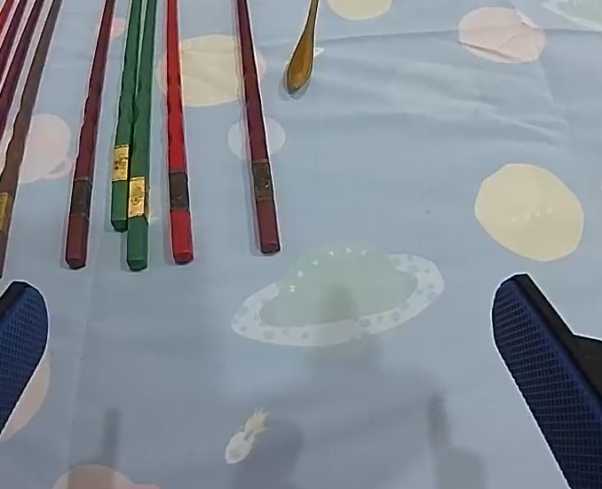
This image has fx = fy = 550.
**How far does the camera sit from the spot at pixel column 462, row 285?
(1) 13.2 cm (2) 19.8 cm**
2

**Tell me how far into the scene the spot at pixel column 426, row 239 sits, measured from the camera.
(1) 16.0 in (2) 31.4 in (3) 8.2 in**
3

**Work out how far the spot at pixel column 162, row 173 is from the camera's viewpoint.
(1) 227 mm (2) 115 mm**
1

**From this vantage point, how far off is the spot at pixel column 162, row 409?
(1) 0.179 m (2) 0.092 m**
1

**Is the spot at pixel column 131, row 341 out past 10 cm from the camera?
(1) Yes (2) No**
1

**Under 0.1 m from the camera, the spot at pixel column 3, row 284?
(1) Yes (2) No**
2

